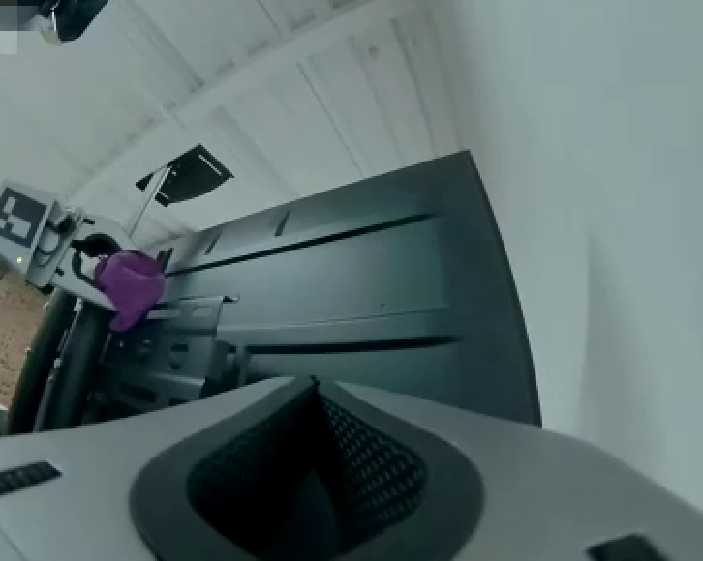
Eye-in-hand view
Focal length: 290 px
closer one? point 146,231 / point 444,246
Point 444,246.
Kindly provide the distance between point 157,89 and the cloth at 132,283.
1747 millimetres.
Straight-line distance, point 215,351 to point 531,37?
672 millimetres.
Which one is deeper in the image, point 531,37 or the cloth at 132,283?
Point 531,37.
